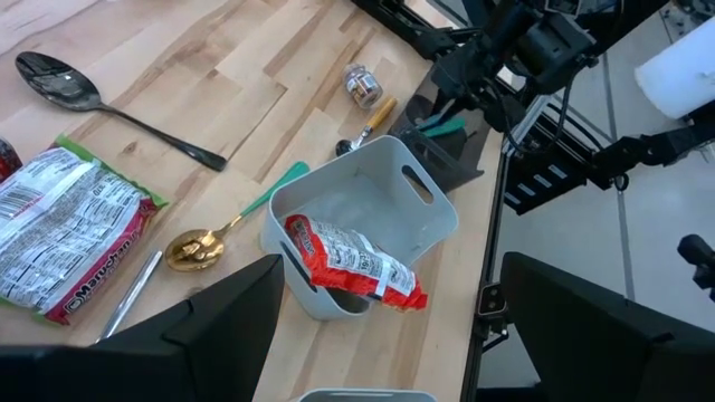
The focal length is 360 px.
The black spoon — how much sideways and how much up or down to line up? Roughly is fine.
12 in to the left, 2 in up

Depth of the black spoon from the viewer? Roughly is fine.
13 in

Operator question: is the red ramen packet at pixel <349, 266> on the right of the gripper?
no

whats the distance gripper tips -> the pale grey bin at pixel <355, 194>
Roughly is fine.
14 in

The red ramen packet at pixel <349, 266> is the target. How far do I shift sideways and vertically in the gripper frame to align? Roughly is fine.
1 in to the left, 4 in down

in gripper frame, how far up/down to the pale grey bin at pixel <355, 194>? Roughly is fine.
4 in down

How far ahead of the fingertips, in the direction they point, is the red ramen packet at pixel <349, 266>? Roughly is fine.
7 in

